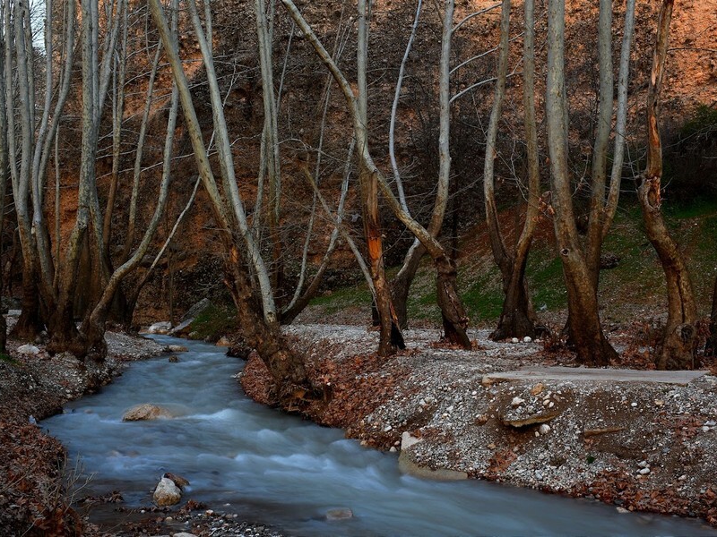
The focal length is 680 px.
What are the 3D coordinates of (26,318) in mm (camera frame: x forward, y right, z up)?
(14740, -7170, -1074)

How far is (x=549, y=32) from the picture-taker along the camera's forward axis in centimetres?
973

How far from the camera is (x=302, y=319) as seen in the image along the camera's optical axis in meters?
25.6

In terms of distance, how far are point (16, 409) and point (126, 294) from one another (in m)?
13.7

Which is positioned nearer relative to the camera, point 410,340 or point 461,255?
point 410,340

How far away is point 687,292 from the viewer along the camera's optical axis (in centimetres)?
935

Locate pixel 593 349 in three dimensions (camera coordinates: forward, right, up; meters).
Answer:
(10.12, 3.48, -1.20)

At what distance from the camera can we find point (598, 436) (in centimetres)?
736

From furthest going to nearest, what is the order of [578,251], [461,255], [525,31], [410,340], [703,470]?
[461,255] → [410,340] → [525,31] → [578,251] → [703,470]

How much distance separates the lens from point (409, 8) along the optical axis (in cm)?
2832

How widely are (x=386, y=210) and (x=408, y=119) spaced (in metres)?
4.30

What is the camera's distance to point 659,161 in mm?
9060

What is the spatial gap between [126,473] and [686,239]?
18558 mm

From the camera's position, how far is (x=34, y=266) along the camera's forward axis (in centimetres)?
1390

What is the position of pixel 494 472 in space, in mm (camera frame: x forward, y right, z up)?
(7604, 1510, -2269)

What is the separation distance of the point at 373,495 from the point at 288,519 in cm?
124

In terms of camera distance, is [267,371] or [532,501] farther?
[267,371]

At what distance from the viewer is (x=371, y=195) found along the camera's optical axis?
11.1m

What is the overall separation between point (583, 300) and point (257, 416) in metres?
5.41

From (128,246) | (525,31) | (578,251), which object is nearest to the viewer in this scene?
(578,251)

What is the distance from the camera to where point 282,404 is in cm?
1112

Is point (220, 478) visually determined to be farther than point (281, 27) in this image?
No

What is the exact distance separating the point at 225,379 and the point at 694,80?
22.6 m
